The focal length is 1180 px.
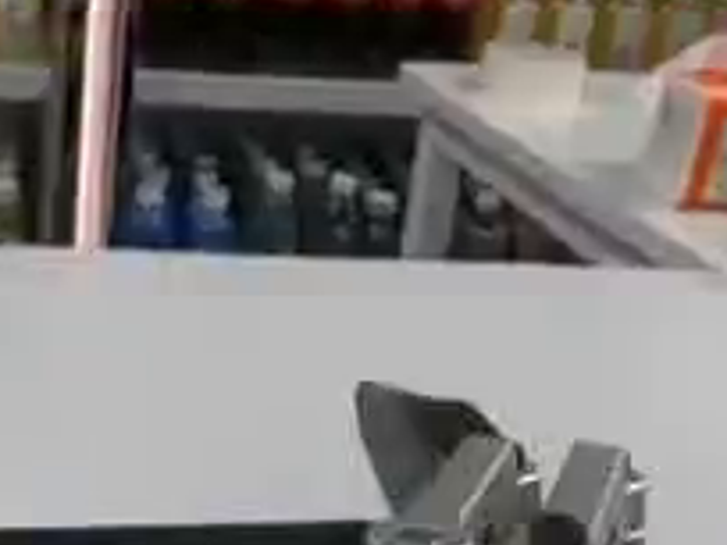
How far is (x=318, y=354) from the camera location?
58.7cm

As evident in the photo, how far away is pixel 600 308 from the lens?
0.707 meters

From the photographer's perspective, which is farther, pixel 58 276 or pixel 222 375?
pixel 58 276

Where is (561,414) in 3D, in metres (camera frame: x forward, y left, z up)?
(0.577, -0.085, -0.064)

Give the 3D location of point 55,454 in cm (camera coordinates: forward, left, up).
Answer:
(45.8, 12.2, -7.2)

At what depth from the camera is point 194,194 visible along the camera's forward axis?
1.493 meters

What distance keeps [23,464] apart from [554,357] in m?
0.291

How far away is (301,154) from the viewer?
158.7cm

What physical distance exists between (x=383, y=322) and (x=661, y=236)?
1.025ft

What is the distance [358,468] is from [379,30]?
1058 millimetres

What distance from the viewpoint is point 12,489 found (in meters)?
0.431

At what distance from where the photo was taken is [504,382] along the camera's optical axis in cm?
59.5

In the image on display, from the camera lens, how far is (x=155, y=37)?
4.579 feet

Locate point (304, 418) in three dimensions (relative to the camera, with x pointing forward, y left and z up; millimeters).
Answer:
(527, 28, -63)

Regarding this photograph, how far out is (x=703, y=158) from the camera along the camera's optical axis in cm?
92.4

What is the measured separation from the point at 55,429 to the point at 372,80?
1.022 meters

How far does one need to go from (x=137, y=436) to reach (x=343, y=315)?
0.589 ft

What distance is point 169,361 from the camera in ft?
1.812

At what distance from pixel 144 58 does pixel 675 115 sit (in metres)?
0.649
